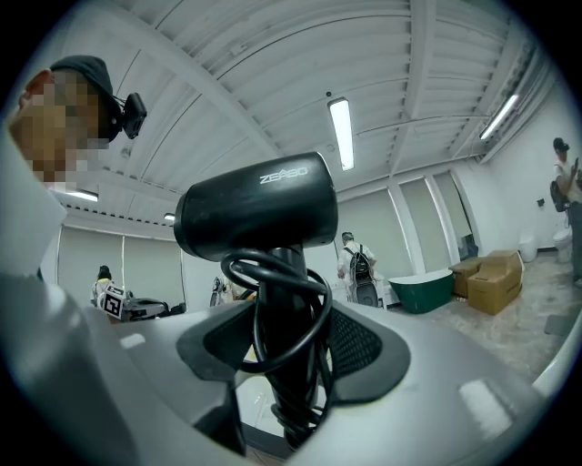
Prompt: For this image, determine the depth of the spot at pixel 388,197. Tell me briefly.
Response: Close to 2.87m.

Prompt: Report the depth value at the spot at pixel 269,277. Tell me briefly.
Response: It's about 0.09m away.

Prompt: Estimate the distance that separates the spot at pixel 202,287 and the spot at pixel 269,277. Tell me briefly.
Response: ~5.11m

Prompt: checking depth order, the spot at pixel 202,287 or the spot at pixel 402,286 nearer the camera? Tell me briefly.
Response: The spot at pixel 402,286 is closer to the camera.

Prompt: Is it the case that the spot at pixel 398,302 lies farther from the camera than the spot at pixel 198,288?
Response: no

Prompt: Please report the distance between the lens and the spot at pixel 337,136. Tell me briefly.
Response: Roughly 1.36m.

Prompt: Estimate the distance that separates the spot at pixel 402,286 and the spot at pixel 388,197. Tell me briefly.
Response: About 2.09m, straight-line.

